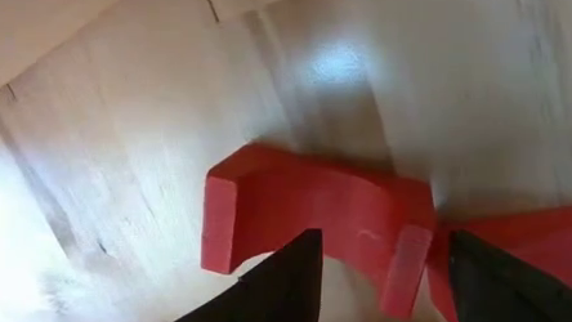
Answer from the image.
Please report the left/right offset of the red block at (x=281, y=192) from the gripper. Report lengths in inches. 1.1 inches to the left or so.
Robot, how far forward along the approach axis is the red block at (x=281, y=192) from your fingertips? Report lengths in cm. 0.9 centimeters or so.
